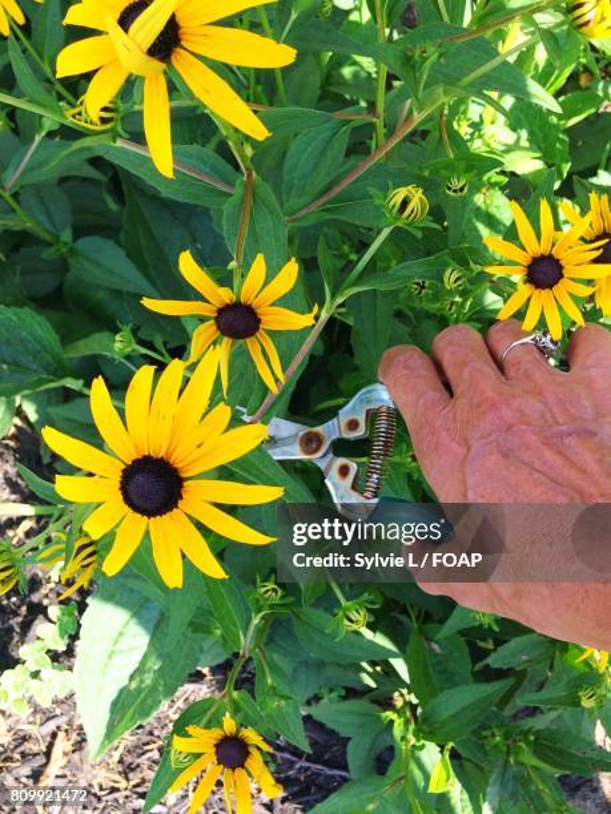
- Ignore everything else; how wide is the yellow petal at pixel [237, 47]? Answer in cm. Leave out the unit.
= 1.2
- Do you know how wide the yellow flower at pixel [163, 471] is? Answer in cm. Leave out the unit.
= 7.6
- Quick one: is the green leaf at pixel [136, 653] under 3 centimetres wide?
= No
- How long is the yellow petal at pixel [237, 47], as best you can tell? Answer in cm. Leave out the unit.
= 3.7
- Can u tell how long the silver ring is
Answer in cm. Leave out the unit.
= 2.3
